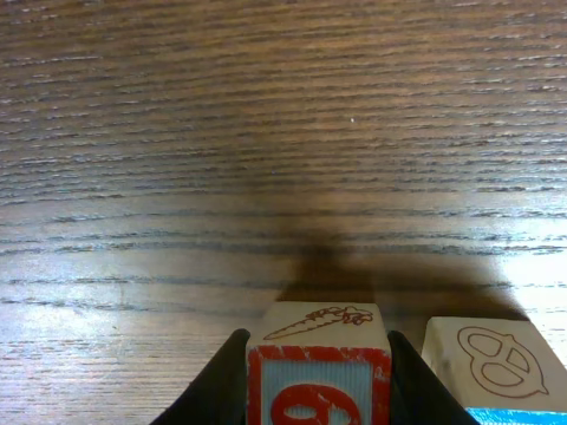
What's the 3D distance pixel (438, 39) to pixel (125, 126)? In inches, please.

From pixel (438, 39) to pixel (125, 126) it is 2.9 in.

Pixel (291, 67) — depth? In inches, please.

Relative to the camera, pixel (291, 67) sits at a depth of 3.3 in.

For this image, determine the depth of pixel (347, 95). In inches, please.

The camera sees pixel (347, 95) at a depth of 3.4 in.

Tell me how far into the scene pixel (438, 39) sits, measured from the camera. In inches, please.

The depth at pixel (438, 39) is 3.1 in.

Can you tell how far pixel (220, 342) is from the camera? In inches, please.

From the viewpoint of this photo, pixel (220, 342) is 4.7 in away.

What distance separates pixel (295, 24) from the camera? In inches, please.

Seen from the camera, pixel (295, 24) lies at a depth of 3.2 in.

